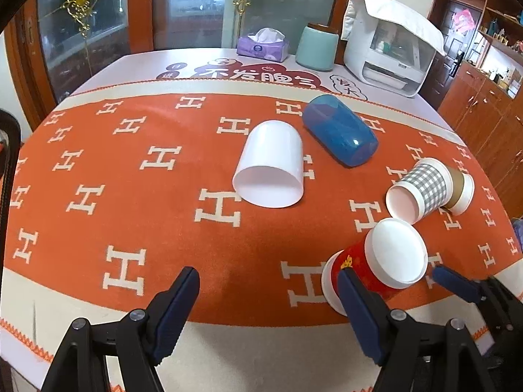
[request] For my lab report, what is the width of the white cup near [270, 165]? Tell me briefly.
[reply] 68 millimeters wide.
